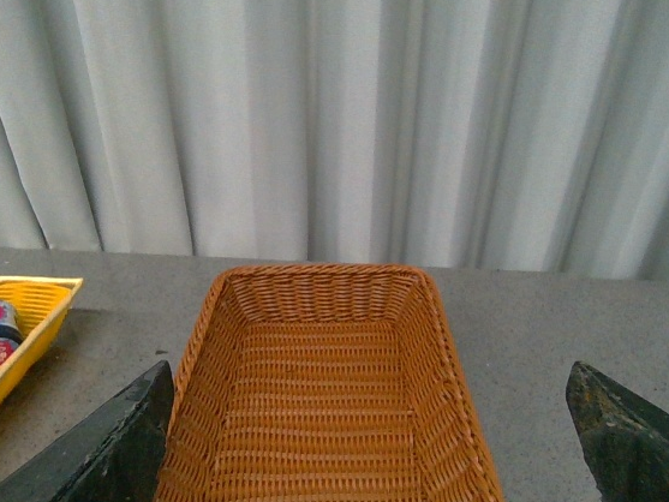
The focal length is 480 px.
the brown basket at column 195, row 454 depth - 36.5 centimetres
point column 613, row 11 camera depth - 52.6 centimetres
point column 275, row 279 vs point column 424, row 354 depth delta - 8.9 centimetres
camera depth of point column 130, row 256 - 70.6 centimetres
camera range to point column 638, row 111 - 60.0 centimetres
